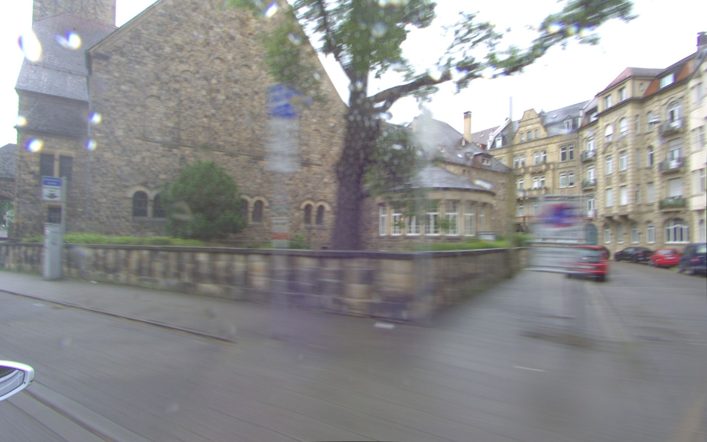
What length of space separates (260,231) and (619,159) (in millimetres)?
40179

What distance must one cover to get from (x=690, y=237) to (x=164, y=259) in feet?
141

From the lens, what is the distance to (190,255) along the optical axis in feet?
28.5

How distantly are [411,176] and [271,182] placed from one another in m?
13.7

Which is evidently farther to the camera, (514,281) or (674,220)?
(674,220)

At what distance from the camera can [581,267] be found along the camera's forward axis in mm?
5342

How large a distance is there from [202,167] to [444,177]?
17.3m

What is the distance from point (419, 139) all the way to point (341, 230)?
652cm

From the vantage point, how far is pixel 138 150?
20.2 metres

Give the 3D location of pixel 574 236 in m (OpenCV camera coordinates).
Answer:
(3.29, 0.12, 5.39)

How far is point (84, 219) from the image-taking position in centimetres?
2071

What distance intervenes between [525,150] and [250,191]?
4647 cm

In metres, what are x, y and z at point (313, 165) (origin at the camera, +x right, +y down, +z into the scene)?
(-2.99, -4.40, 26.47)

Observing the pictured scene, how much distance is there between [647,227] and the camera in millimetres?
38153

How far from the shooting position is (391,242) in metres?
27.9

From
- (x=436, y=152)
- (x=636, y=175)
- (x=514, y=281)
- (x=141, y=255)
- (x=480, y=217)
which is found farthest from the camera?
(x=636, y=175)

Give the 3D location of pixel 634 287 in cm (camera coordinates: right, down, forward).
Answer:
(1043, 215, 1344)

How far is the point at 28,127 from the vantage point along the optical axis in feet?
62.9

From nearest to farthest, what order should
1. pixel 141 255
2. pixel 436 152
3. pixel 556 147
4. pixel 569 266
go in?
pixel 569 266
pixel 436 152
pixel 141 255
pixel 556 147

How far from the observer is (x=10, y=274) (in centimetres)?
1272

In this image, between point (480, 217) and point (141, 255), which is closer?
point (141, 255)

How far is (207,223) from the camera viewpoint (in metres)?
19.7

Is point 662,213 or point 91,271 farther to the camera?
point 662,213
